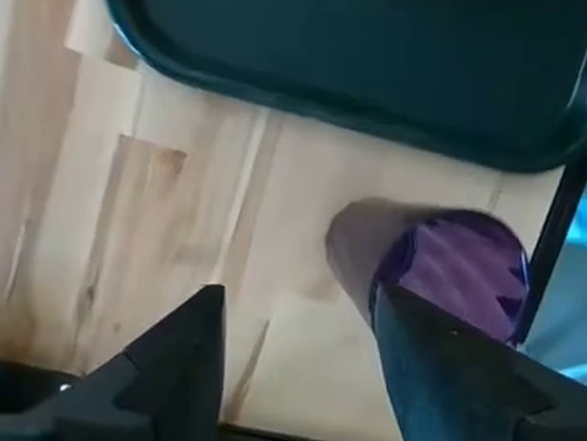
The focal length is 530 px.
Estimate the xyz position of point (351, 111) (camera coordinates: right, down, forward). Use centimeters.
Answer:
(3.8, -7.2, 35.2)

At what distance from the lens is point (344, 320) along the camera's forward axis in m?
0.392

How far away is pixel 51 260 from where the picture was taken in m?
0.334

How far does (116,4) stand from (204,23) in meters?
0.054

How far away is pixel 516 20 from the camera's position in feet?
1.235

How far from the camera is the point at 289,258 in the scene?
0.372 meters

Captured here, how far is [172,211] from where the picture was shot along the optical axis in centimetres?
34.7

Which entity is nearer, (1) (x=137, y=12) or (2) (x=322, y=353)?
(1) (x=137, y=12)

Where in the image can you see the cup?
[452,270]

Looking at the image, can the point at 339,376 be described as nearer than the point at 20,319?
No

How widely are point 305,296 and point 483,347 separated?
30.4cm

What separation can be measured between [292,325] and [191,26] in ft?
0.704

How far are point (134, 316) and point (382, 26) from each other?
0.842 ft

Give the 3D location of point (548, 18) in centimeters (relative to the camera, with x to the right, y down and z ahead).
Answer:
(17.9, -14.2, 38.2)

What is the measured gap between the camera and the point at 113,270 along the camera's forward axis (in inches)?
13.59

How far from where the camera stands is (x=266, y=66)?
340 millimetres

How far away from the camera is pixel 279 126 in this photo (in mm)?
353

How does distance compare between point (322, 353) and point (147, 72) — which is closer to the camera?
point (147, 72)
